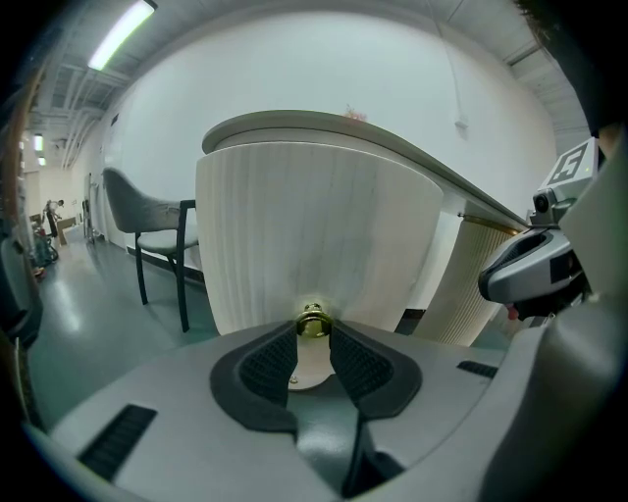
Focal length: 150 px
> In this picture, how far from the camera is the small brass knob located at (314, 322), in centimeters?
9.8 cm.
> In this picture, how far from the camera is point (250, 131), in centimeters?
15.5 cm.
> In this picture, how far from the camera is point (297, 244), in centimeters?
10.0 cm.
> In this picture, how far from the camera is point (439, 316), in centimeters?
53.6 cm.
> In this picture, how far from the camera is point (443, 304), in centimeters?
53.2 cm.
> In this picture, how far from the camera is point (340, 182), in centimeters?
8.7 cm.
